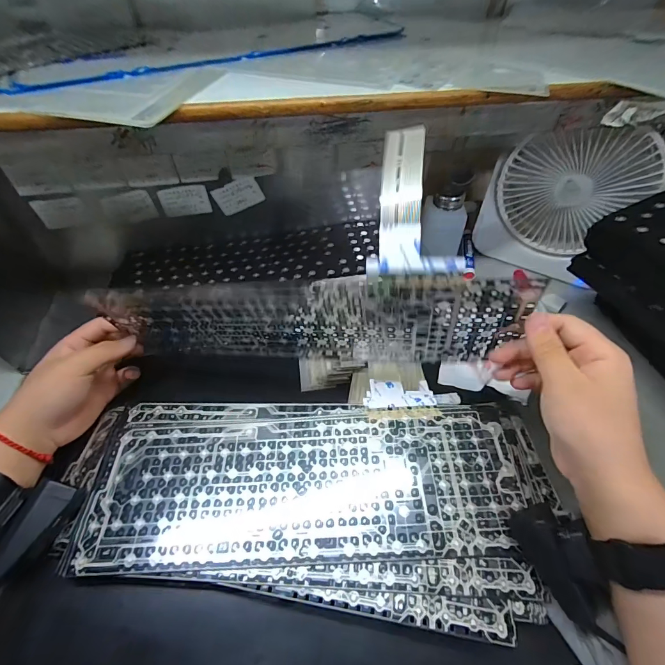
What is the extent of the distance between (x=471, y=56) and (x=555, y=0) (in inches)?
10.92

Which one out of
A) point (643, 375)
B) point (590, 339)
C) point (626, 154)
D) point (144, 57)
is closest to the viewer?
point (590, 339)

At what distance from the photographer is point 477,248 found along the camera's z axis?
0.54m

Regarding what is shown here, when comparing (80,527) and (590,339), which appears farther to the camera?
(80,527)

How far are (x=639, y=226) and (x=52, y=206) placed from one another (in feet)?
2.20

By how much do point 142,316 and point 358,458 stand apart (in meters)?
0.24

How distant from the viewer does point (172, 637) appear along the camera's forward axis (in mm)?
274

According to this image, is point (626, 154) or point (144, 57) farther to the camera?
point (626, 154)

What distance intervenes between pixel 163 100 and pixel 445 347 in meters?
0.30

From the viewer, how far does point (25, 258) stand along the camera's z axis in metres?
0.45

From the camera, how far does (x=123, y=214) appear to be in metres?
0.48

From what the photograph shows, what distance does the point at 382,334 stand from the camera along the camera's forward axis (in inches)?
12.53

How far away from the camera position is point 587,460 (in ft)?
0.80

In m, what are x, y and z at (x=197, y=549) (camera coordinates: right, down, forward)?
(-0.106, 0.172, 0.287)

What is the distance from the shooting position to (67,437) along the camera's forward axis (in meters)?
0.34

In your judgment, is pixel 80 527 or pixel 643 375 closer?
pixel 80 527

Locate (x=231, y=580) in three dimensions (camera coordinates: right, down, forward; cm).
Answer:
(-7.6, 18.8, 27.5)

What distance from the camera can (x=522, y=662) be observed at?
251 millimetres

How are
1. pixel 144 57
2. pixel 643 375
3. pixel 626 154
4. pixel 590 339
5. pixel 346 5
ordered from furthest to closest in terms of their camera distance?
pixel 346 5, pixel 643 375, pixel 626 154, pixel 144 57, pixel 590 339

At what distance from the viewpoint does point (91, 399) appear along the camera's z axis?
365 millimetres

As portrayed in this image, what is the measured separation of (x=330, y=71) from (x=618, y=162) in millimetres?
321

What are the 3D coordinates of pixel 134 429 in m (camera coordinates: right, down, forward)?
(-0.193, 0.095, 0.355)

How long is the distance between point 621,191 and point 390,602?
1.561ft
